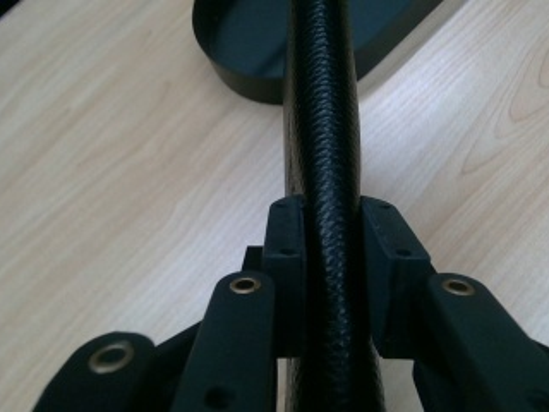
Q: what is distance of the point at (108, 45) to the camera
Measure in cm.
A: It's about 34.4 centimetres away.
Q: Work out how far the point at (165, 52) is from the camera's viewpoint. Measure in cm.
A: The depth is 32.0 centimetres.
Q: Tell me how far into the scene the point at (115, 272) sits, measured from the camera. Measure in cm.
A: 25.6 centimetres or so.
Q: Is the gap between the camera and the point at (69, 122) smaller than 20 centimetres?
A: no
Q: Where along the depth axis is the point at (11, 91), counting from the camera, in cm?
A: 35.8 centimetres or so.
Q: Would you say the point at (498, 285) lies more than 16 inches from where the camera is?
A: no
